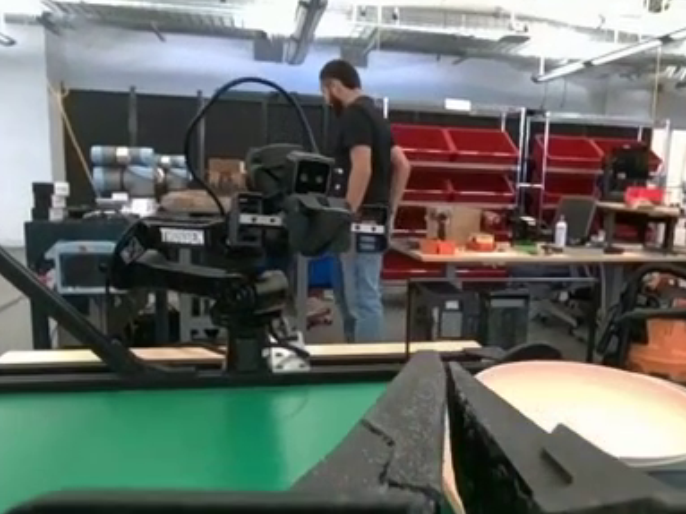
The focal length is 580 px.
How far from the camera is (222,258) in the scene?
2.483 ft

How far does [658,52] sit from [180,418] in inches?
217.69

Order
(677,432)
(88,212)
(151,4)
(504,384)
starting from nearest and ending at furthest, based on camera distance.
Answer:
1. (677,432)
2. (504,384)
3. (88,212)
4. (151,4)

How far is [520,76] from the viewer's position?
5.225 meters

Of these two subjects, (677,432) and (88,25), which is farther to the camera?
(88,25)

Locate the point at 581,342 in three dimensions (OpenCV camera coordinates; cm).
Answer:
(145.1, 52.3, 343.4)

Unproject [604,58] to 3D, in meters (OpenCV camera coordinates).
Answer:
(2.247, -1.707, 4.875)

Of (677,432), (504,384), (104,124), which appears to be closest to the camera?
(677,432)

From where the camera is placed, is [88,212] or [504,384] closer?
[504,384]

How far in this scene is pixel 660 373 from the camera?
2838 mm

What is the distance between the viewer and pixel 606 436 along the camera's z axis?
43.0 centimetres

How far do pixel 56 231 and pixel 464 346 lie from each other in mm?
2144

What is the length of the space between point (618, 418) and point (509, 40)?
4992mm

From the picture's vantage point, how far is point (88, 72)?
488.7 cm

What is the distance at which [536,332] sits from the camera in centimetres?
364.0

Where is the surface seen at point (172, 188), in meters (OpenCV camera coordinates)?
(-0.805, -0.322, 2.827)

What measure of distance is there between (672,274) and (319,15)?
321.9 cm

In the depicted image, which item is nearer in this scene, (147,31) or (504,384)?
(504,384)

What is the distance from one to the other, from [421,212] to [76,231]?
219.2 centimetres

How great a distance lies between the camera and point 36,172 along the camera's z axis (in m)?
4.724

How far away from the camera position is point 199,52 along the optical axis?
501.6 cm

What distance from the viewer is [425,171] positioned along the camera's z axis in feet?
12.910

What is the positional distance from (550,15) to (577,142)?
46.79 inches
